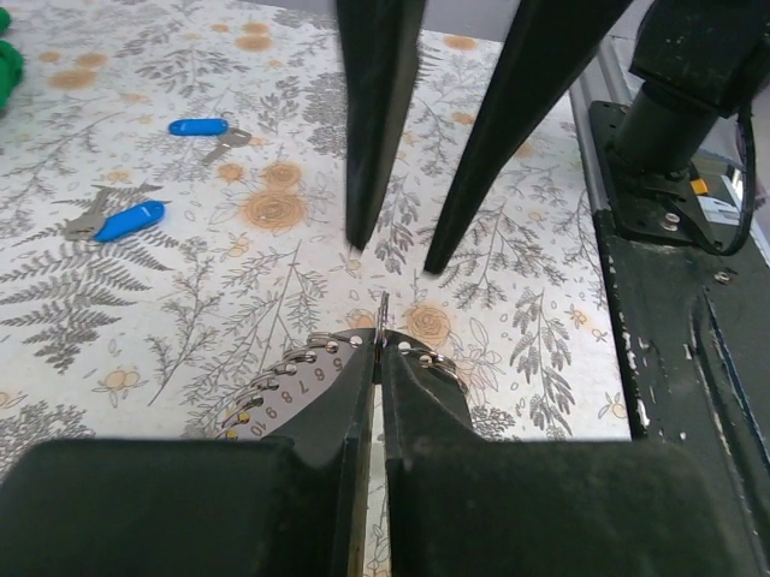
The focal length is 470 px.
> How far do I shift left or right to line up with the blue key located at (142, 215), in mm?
160 millimetres to the left or so.
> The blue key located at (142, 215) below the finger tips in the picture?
No.
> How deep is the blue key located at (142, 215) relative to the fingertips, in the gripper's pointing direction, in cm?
15.9 centimetres in the pointing direction.
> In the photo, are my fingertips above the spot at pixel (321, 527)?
Yes.
